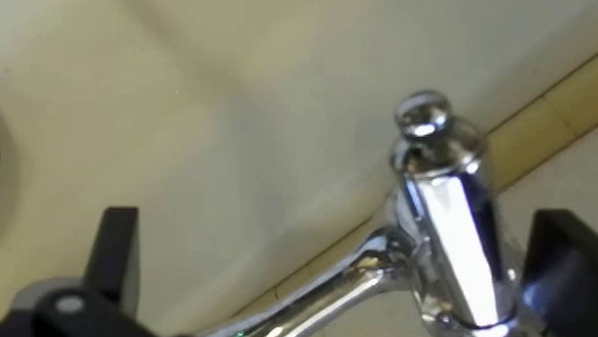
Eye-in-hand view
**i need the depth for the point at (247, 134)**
about 50.6 cm

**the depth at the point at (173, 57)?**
about 51.3 cm

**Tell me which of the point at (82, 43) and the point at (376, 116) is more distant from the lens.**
the point at (82, 43)

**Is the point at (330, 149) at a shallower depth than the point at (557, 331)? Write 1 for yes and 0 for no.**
0

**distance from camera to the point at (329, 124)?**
about 45.2 cm

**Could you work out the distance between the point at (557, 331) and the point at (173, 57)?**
about 40.0 cm

